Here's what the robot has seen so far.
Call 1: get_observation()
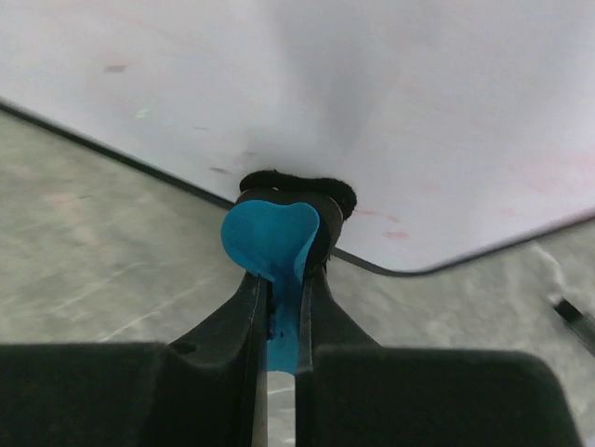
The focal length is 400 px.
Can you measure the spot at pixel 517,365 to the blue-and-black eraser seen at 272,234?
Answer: 8.9 centimetres
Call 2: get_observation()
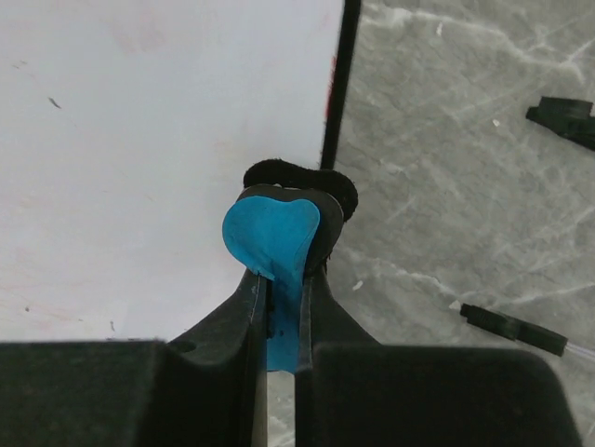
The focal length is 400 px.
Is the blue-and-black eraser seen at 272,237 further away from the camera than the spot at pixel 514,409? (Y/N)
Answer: Y
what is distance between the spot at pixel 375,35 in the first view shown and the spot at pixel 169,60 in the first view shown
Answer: 6.9 centimetres
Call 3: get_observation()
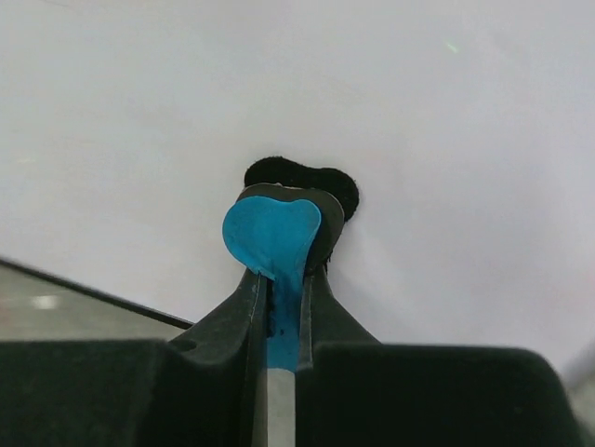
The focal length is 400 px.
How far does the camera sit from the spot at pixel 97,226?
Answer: 23.8 centimetres
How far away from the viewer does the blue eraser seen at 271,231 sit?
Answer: 12.0 centimetres
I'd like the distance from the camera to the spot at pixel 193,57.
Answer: 24.4 centimetres
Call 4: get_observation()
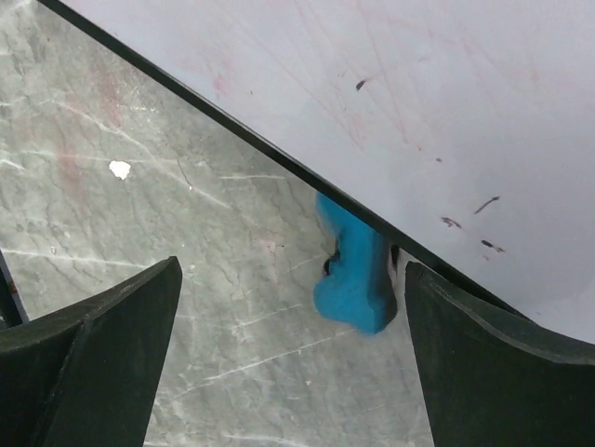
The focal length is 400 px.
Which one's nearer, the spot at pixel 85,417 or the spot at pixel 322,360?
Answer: the spot at pixel 85,417
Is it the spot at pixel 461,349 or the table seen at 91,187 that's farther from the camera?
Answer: the table seen at 91,187
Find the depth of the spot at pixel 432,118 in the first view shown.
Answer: 15.7 centimetres
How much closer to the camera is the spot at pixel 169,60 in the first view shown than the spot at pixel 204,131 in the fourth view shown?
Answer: 6.9 centimetres
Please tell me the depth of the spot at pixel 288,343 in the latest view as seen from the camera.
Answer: 21.1 centimetres
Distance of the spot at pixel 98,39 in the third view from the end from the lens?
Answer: 25.1 centimetres
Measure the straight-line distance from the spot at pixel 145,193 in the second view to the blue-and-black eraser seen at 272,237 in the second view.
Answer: 16.5 centimetres
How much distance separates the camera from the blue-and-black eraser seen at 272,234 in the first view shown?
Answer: 11.9 centimetres
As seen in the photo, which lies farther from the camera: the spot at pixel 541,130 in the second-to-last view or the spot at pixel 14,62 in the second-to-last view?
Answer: the spot at pixel 541,130 in the second-to-last view
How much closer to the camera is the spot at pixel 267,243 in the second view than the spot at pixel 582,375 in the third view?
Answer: 17.2 centimetres
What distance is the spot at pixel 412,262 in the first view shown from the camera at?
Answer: 19.1 centimetres
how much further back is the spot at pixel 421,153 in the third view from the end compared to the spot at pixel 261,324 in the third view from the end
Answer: 18.2 centimetres
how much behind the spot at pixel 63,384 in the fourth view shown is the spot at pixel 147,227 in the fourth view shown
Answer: 12.3 centimetres
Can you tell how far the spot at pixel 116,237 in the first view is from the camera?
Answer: 15.0 centimetres
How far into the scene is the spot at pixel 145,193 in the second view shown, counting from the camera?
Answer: 25.8 centimetres
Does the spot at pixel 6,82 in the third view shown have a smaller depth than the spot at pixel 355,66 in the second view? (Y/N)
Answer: Y
